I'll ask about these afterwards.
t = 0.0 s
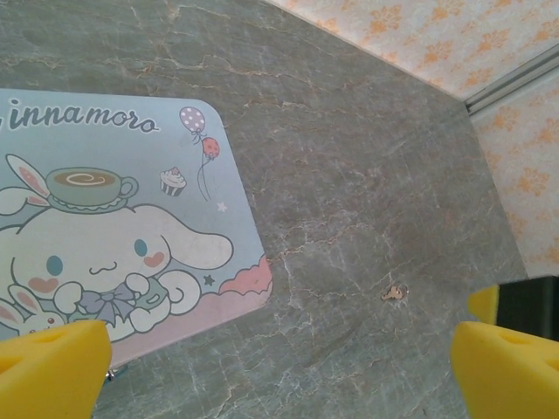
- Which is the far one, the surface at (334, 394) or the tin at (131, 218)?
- the surface at (334, 394)
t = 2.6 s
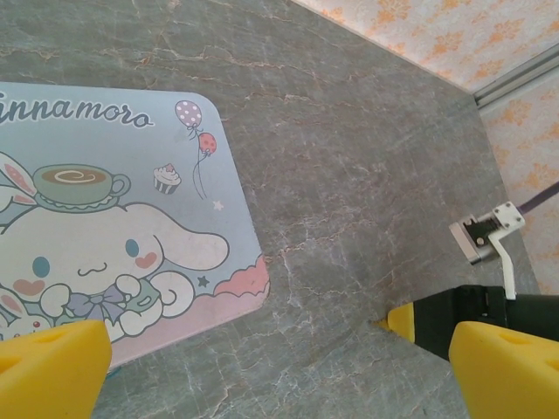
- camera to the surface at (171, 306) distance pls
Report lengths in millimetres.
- about 156 mm
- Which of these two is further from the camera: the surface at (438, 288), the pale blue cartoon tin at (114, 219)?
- the surface at (438, 288)
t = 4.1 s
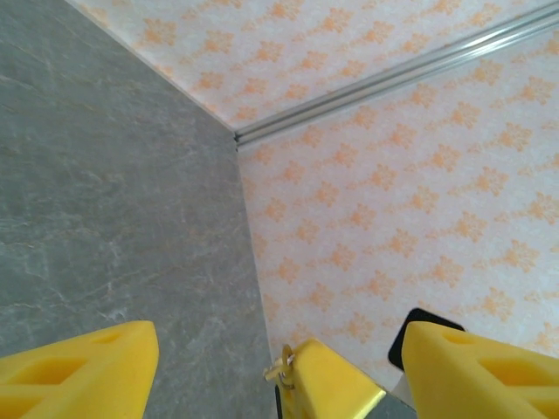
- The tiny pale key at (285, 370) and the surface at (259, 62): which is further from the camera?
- the surface at (259, 62)
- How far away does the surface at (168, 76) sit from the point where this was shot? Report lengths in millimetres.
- about 588 mm
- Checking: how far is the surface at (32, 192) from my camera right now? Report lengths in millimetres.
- about 305 mm
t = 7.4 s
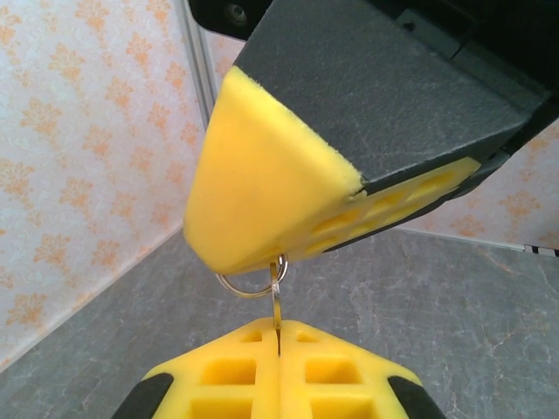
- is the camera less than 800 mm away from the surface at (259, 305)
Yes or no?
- yes
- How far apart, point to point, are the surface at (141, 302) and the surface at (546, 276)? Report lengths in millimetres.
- about 605 mm
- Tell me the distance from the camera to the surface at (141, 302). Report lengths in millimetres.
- about 548 mm
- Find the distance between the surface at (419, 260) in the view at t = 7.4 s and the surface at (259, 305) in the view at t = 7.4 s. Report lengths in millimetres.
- about 264 mm
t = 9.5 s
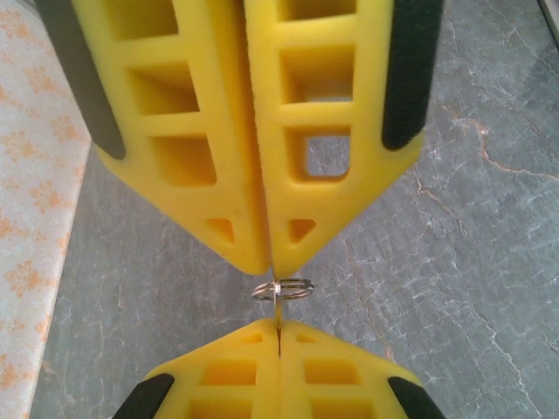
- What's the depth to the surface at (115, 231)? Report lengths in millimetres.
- about 534 mm
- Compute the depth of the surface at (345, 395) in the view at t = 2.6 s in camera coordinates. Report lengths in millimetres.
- about 281 mm
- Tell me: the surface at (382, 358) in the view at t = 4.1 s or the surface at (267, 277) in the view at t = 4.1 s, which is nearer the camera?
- the surface at (382, 358) in the view at t = 4.1 s
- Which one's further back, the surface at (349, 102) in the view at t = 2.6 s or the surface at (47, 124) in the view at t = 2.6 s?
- the surface at (349, 102) in the view at t = 2.6 s
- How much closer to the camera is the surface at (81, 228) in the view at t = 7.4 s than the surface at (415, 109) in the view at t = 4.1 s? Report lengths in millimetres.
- 140 mm
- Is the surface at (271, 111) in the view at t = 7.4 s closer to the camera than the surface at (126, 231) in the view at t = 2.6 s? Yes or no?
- yes
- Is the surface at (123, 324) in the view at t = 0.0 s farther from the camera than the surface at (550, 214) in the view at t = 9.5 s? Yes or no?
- no
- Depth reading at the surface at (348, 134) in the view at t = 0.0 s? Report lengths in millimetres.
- about 418 mm
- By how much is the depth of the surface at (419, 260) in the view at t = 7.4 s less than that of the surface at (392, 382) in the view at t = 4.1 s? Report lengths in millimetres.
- 83 mm
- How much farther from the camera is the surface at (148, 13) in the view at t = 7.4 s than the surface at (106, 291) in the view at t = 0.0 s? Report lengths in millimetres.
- 483 mm
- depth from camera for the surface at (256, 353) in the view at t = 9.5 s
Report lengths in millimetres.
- about 72 mm
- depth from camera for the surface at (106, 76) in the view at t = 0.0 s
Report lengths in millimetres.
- about 264 mm
